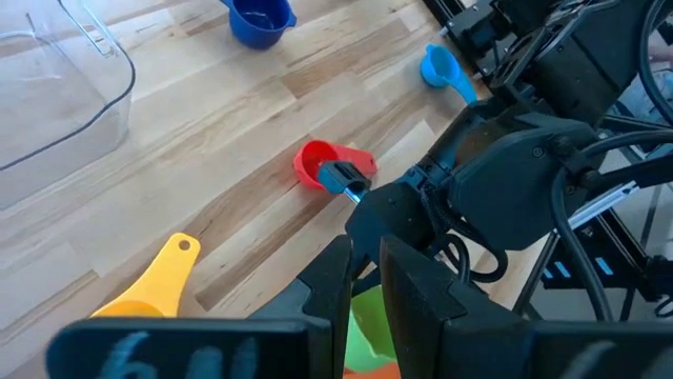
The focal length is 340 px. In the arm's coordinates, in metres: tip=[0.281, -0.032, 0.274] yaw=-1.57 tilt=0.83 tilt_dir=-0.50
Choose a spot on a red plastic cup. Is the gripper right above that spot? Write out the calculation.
Red plastic cup: at (319, 152)
Where the gripper would land: (220, 298)
Error right in the image ≈ 0.096 m
Error up in the image ≈ 0.177 m
Image right, in the arm's axes = (cos(yaw), sin(yaw)) = (cos(-1.57), sin(-1.57)) = (0.001, -1.000)
Image up, in the arm's axes = (-sin(yaw), cos(yaw)) = (1.000, 0.001)
Move = error right * image right + error up * image up = 0.096 * (0.001, -1.000) + 0.177 * (1.000, 0.001) = (0.177, -0.096) m
Target = tip + move = (0.281, -0.032) + (0.177, -0.096) = (0.458, -0.128) m
Distance to move = sqrt(0.177^2 + (-0.096)^2) = 0.201 m
Lined up (within 0.02 m)? 0.201 >= 0.02, so no
